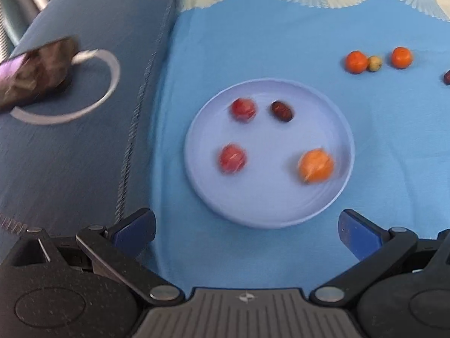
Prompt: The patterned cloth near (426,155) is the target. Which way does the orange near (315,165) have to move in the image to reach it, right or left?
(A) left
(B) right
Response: B

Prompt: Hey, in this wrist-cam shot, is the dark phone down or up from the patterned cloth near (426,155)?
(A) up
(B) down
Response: A

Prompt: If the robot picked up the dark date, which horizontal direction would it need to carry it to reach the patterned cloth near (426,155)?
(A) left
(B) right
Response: B

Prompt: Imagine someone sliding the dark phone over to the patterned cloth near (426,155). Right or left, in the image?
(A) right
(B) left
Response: A

